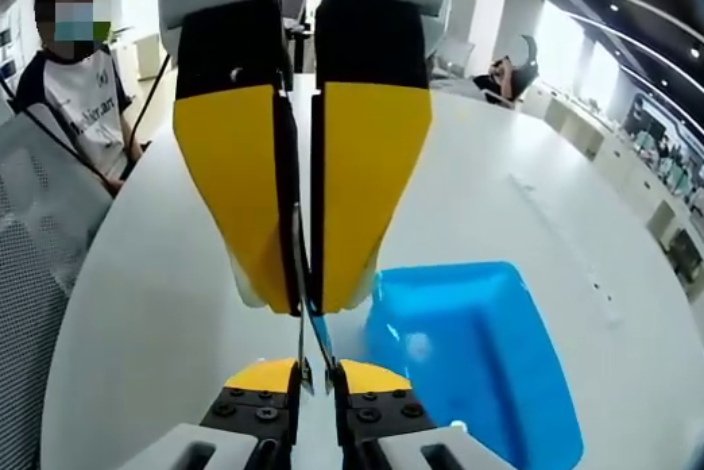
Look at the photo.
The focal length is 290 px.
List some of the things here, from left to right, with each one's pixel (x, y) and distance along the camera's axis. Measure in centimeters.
white cabinet: [123, 51]; 204.3 cm
white cabinet: [537, 100]; 208.1 cm

